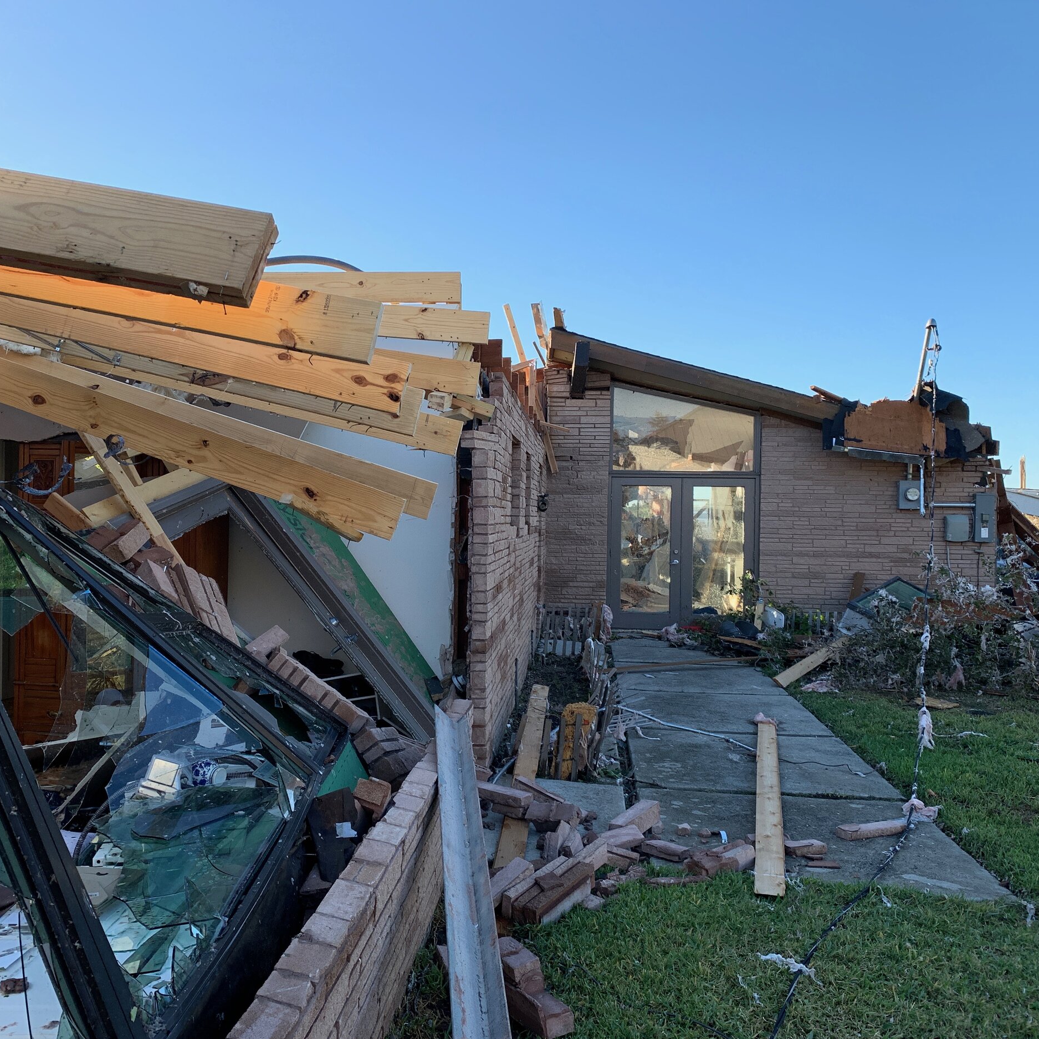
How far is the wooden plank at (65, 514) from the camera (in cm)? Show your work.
Edge pixels: (47, 496), (88, 528)
Real span: about 25.1 cm
Span in the image = sqrt((88 - 47)^2 + (528 - 496)^2) = 52 px
Focal length: about 780 px
Distance = focal length * real span / span in the image = 780 * 25.1 / 52 = 376.5 cm
